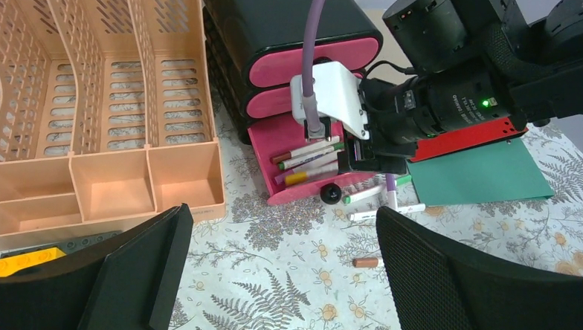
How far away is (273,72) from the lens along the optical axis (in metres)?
0.380

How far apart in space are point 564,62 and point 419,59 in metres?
0.085

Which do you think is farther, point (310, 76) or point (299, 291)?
point (299, 291)

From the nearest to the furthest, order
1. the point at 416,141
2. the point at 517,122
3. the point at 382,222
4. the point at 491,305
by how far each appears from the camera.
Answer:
the point at 491,305 → the point at 382,222 → the point at 517,122 → the point at 416,141

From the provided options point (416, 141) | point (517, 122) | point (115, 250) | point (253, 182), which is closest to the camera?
point (115, 250)

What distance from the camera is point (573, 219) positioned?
0.530 m

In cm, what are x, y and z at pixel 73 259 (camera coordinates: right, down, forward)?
(-5.7, 2.5, 8.1)

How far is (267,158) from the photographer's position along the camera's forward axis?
47.9 cm

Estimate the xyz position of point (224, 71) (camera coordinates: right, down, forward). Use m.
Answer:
(-0.093, -0.128, 0.440)

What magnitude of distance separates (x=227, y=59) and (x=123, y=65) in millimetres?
238

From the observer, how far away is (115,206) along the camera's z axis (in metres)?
0.391

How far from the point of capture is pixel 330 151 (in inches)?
19.51

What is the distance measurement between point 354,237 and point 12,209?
1.359 feet

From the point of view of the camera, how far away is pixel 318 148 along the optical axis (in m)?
0.493

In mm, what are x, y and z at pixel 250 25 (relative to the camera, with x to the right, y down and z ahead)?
(-47, -161, 369)

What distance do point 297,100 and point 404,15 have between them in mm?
103

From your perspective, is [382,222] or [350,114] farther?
[350,114]

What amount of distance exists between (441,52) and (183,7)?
1.348ft

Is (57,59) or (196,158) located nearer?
(196,158)

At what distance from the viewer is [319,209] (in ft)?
1.516

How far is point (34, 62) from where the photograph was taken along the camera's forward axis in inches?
18.24

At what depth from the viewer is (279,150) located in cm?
49.0

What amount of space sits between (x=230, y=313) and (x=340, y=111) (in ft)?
0.872
